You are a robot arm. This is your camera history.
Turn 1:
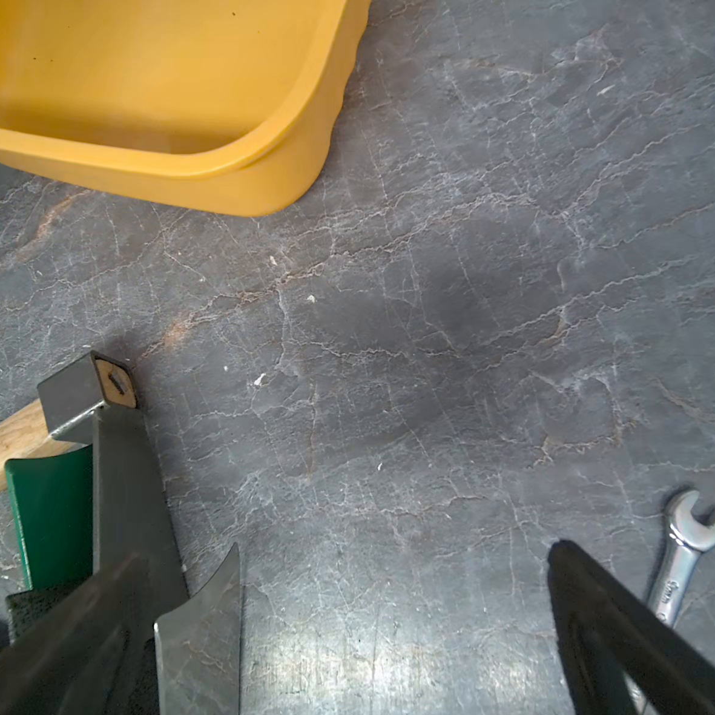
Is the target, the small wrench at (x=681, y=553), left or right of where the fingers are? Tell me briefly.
Confirmed: right.

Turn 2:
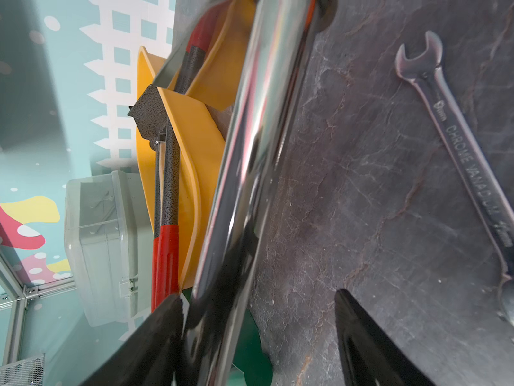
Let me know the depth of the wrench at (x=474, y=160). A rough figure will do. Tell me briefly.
About 10 centimeters from the camera.

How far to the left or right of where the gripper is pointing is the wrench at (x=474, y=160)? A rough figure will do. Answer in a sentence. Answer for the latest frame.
I'd say 10 centimeters to the right.

